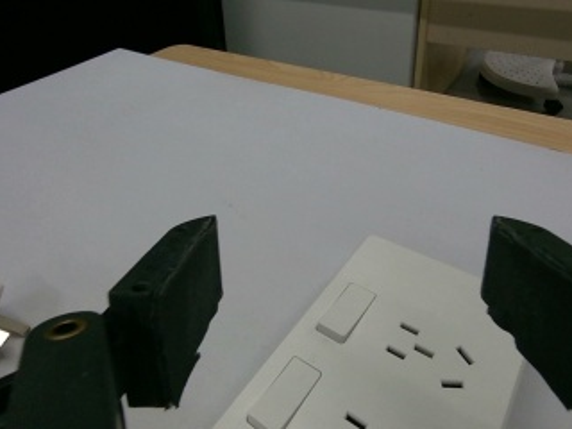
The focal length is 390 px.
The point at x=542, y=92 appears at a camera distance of 56.8 in.
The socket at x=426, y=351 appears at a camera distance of 5.9 in.
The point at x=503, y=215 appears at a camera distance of 9.2 in.
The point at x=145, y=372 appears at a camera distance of 2.7 in.
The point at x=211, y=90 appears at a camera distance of 16.7 in.
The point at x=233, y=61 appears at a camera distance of 21.0 in.
